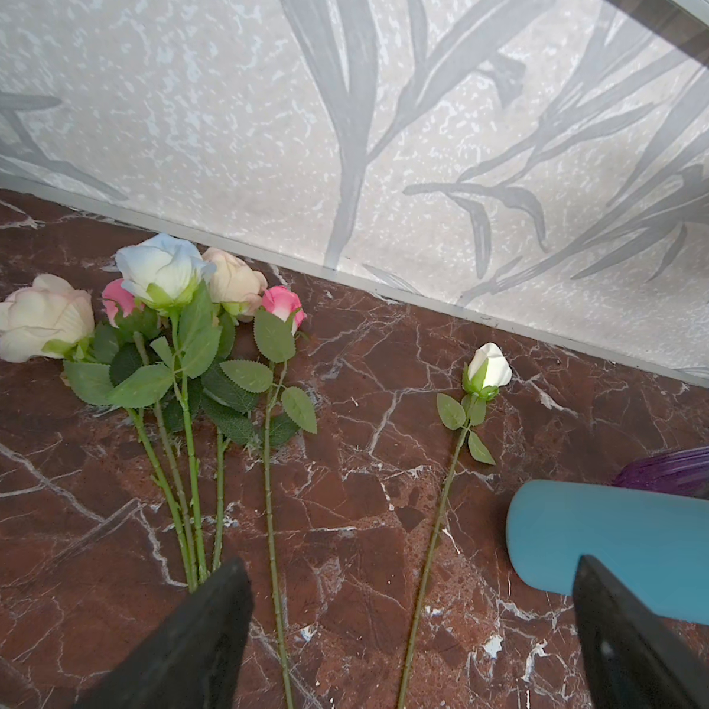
Query: how far left-right is the rose at x=44, y=316 relative to the hand
Roughly is fine. Tell me briefly.
Result: 290 mm to the left, approximately.
Query: What's the depth to the rose at x=44, y=316? Roughly is fine. Tell me briefly.
Result: Looks like 317 mm.
